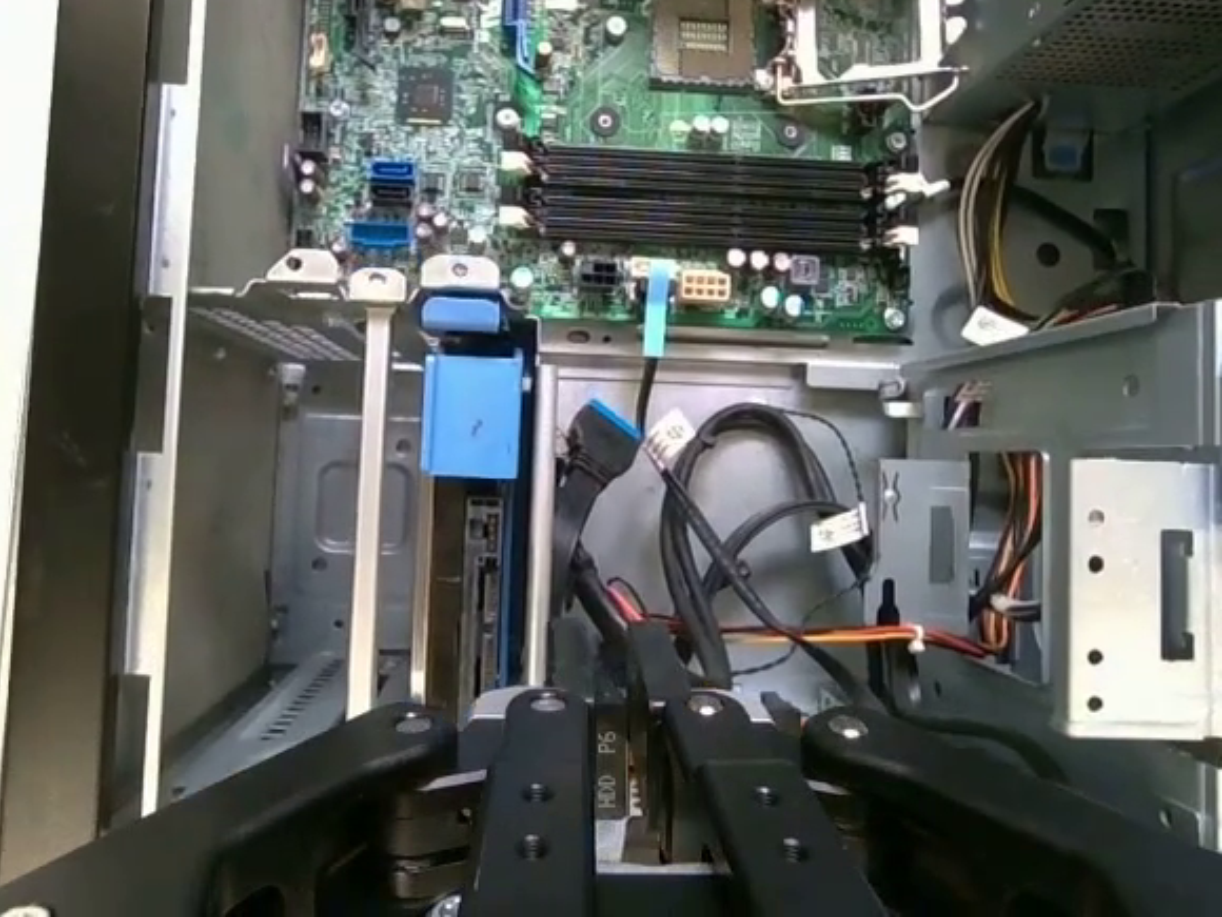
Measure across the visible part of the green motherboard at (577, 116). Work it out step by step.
Physical span ≈ 24.1 cm
Endpoints: (301, 111), (908, 122)
Apparent span = √((908 − 301)² + (122 − 111)²) = 607 px
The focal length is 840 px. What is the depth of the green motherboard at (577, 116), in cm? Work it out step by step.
Distance = focal length × physical span ÷ apparent span = 840 × 24.1 ÷ 607 = 33.4 cm
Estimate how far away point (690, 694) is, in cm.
12.5
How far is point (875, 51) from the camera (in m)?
0.34
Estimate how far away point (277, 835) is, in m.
0.09
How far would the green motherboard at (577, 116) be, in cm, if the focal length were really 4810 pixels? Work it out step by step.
Distance = focal length × physical span ÷ apparent span = 4810 × 24.1 ÷ 607 = 191.0 cm
